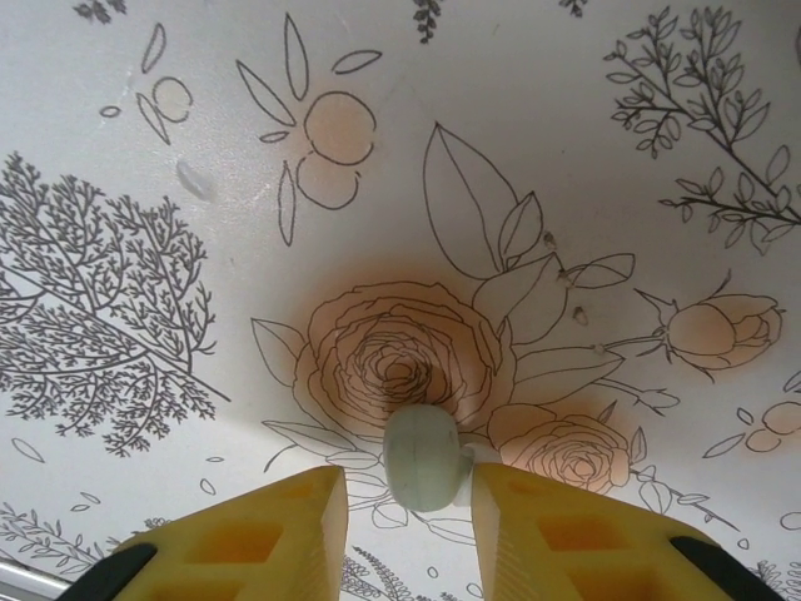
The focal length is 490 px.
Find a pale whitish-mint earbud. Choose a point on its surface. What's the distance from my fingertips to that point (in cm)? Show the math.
Where the fingertips would meet: pixel (410, 486), depth ≈ 9.3 cm
Pale whitish-mint earbud: pixel (429, 468), depth ≈ 8.9 cm
Ahead = object depth - fingertip depth = 8.9 - 9.3 = -0.4 cm
Right of the fingertips ≈ 0.3 cm
Down from the fingertips ≈ -0.5 cm
Straight-line distance = √(ahead² + right² + down²) = √((-0.4)² + 0.3² + (-0.5)²) = 0.7 cm
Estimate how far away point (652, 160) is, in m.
0.071
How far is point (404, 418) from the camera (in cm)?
9.1
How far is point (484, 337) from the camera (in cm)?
8.7
